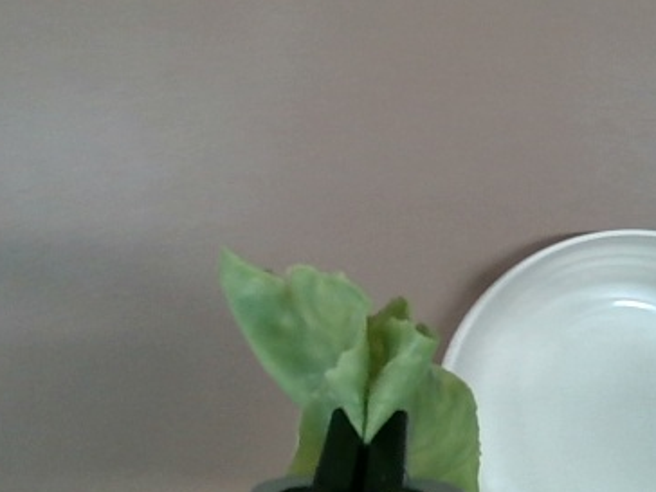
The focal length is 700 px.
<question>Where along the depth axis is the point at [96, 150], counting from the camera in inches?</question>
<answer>16.0 inches</answer>
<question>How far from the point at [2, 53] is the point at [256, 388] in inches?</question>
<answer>9.3 inches</answer>
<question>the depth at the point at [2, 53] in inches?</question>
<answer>16.2 inches</answer>
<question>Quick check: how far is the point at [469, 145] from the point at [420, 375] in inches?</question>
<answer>9.4 inches</answer>
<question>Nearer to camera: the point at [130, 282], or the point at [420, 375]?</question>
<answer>the point at [420, 375]</answer>
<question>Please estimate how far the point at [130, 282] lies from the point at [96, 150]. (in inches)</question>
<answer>3.0 inches</answer>
